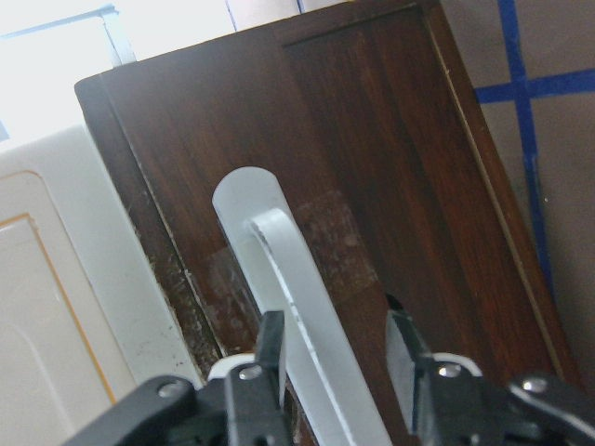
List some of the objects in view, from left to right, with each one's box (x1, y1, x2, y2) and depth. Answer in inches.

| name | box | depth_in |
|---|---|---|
| white plastic panel | [0, 172, 134, 444] | 7.9 |
| white plastic panel | [0, 126, 202, 387] | 8.1 |
| brown wooden cabinet door | [76, 0, 577, 444] | 9.5 |
| white handle | [213, 167, 391, 446] | 7.2 |

